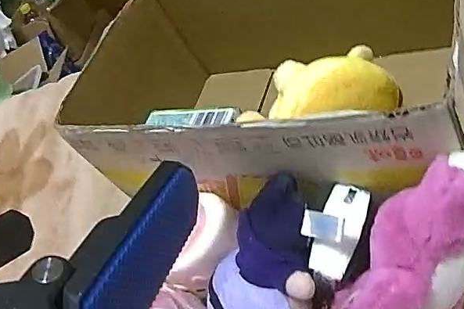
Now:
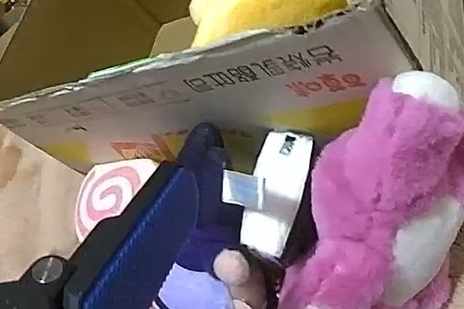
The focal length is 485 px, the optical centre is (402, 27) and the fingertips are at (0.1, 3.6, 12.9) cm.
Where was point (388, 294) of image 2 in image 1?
out of view
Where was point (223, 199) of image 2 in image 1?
[301, 232]
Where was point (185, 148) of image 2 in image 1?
[265, 190]
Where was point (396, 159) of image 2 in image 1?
[446, 212]
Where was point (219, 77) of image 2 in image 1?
[313, 140]
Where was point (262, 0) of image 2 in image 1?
[336, 79]
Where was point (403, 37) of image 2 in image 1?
[461, 128]
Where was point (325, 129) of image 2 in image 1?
[382, 186]
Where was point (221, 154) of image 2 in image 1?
[301, 197]
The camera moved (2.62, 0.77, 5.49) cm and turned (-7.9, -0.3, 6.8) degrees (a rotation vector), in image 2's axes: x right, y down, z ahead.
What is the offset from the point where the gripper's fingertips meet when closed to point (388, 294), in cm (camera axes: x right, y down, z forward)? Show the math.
Same point in image 1: out of view, so can't triangulate
Estimated depth ~ 13.5 cm
Right of the camera ~ -0.4 cm
Down from the camera ~ 8.4 cm
From the fingertips = (right, down, depth) - fingertips = (-0.4, 8.4, 13.5) - (0.1, 3.6, 12.9) = (-0.5, 4.8, 0.6) cm
Is that point where the fingertips would close? no
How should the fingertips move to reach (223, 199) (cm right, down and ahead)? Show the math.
Same point in image 1: (301, 232)
Lens distortion: too large to triangulate
Estimated depth ~ 14.4 cm
Right of the camera ~ -5.9 cm
Down from the camera ~ 5.7 cm
From the fingertips = (right, down, depth) - fingertips = (-5.9, 5.7, 14.4) - (0.1, 3.6, 12.9) = (-6.0, 2.1, 1.5) cm
Is that point where the fingertips would close? no
